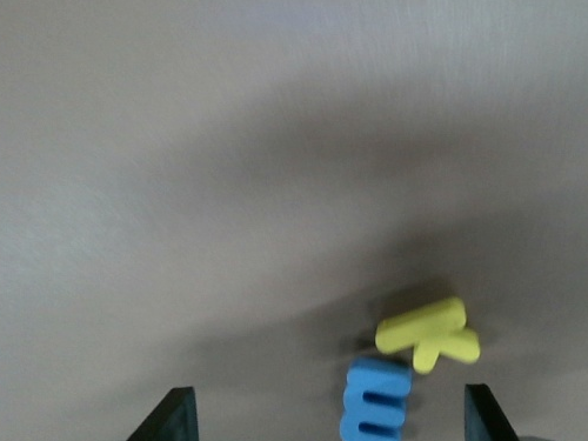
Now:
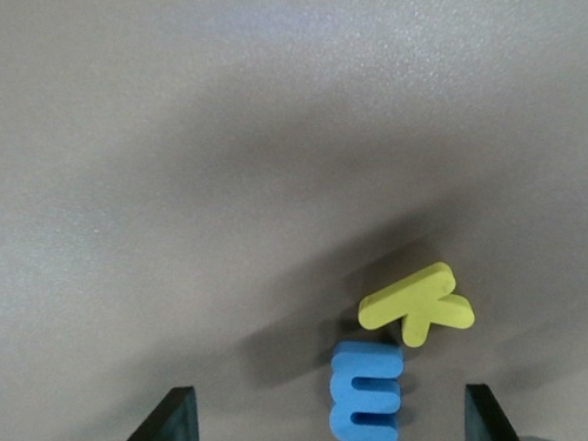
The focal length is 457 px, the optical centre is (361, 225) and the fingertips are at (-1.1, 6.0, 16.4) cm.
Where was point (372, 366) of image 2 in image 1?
[383, 383]
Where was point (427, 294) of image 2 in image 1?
[439, 328]
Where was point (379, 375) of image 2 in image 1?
[388, 393]
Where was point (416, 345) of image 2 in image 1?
[425, 370]
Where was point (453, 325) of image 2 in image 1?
[460, 357]
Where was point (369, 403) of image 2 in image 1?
[377, 416]
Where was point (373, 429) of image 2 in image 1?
[377, 439]
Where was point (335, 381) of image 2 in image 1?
[348, 393]
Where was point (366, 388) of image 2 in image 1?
[375, 402]
